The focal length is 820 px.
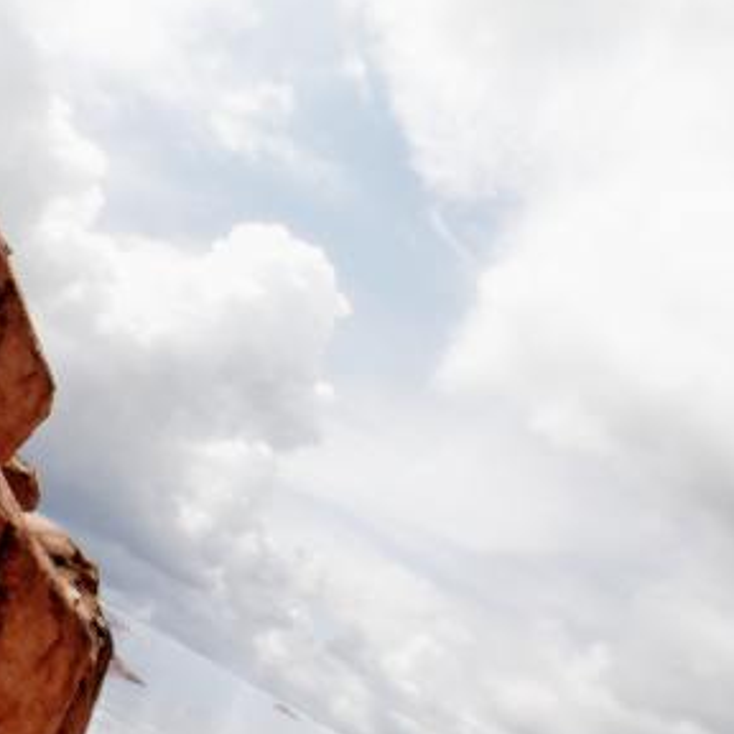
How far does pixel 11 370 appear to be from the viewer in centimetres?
3272

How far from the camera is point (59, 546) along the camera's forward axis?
1357 inches

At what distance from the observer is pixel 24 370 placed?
111 feet

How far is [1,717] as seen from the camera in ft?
62.8
